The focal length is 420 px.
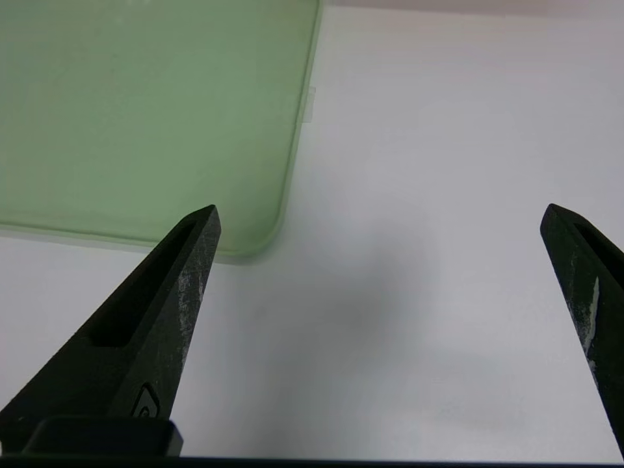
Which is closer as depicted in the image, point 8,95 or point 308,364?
point 308,364

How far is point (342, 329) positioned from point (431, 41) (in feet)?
0.751

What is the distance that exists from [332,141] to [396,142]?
4.6 cm

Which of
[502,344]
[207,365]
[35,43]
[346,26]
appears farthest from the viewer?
[35,43]

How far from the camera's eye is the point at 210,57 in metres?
0.340

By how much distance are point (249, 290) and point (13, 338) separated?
162mm

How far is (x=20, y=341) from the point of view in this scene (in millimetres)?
293

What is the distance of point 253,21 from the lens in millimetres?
345

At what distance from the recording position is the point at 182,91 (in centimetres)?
33.4

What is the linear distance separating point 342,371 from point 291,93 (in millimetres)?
204

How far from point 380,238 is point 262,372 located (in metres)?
0.114

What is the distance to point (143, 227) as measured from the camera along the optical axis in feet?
0.999

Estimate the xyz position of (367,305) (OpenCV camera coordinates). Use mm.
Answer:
(36, 46, 268)

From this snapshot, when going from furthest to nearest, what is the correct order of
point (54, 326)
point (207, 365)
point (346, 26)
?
point (346, 26), point (54, 326), point (207, 365)

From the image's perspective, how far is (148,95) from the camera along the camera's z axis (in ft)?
1.106

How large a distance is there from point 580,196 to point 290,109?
0.212 m

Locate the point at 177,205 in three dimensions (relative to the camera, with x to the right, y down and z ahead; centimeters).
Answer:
(-9.5, -2.0, 30.6)

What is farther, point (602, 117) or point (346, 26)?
point (346, 26)

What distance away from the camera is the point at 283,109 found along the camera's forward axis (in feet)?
1.041

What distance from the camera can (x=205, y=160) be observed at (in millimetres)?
313

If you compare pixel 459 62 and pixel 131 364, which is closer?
pixel 131 364

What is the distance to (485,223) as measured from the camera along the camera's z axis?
0.273 metres

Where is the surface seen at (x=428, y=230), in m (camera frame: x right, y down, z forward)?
(0.078, -0.002, 0.277)
